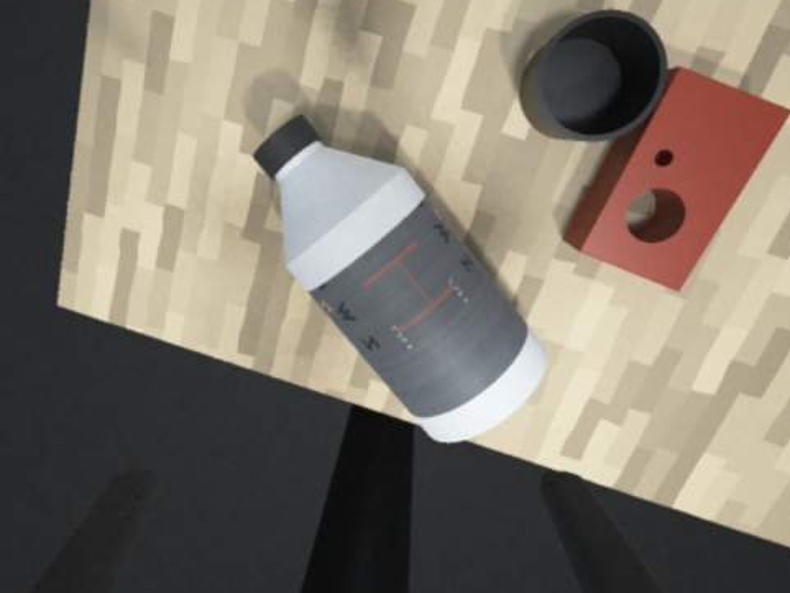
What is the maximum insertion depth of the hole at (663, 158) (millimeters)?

13 millimeters

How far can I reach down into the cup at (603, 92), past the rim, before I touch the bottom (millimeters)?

38 millimeters

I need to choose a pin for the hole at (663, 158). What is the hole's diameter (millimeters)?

7 millimeters

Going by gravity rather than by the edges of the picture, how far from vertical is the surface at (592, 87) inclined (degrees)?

90 deg

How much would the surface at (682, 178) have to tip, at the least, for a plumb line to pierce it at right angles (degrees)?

0 deg

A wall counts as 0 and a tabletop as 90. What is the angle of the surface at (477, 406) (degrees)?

89 deg

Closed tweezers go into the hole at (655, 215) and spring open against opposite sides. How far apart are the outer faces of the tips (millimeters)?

24 millimeters

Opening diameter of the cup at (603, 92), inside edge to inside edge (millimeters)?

44 millimeters

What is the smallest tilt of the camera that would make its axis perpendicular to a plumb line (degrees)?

72 deg

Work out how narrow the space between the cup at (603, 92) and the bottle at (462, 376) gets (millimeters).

57 millimeters

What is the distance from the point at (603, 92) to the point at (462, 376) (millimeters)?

147 millimeters

